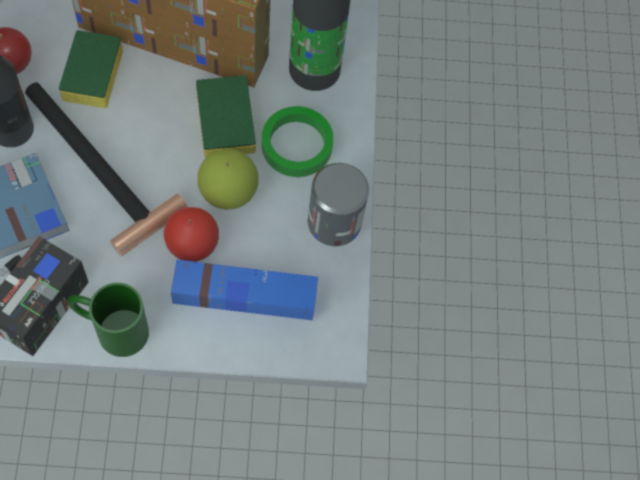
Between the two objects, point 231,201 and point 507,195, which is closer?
point 231,201

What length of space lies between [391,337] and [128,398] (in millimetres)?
557

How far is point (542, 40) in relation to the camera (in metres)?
2.693

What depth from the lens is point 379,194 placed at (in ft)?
8.196

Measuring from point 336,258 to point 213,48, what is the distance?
0.340 metres

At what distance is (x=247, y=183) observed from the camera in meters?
1.483

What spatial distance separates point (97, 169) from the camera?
1.522 meters

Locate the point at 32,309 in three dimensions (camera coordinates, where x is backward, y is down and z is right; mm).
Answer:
(-1384, 86, -354)

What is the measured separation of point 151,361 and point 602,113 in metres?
1.535

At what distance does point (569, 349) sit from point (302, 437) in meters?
0.597

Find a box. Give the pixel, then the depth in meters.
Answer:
(38, 294), 1.393 meters

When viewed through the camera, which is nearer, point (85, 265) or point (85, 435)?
point (85, 265)

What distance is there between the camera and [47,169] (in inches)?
60.79

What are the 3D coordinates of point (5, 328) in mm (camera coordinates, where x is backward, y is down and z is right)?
(-1377, 108, -385)

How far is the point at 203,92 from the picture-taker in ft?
5.164

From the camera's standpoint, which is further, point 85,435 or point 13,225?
point 85,435

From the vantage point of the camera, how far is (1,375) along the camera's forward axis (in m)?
2.279

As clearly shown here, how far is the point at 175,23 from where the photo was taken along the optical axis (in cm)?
153.8
